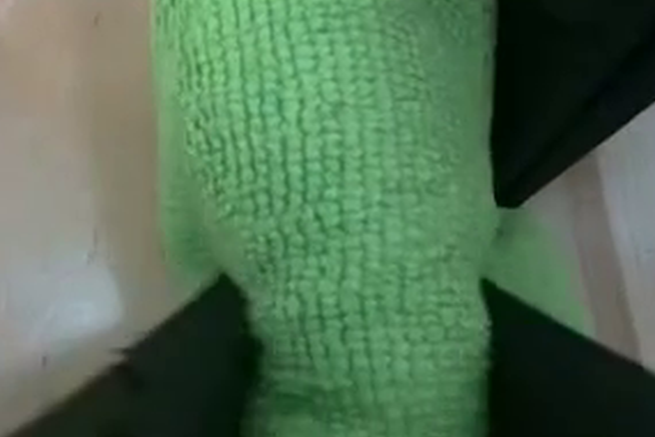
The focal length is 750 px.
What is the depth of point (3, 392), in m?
0.100
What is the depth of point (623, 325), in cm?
15.2
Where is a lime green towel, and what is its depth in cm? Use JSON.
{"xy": [325, 40], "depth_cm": 8.9}
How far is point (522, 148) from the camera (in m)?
0.122
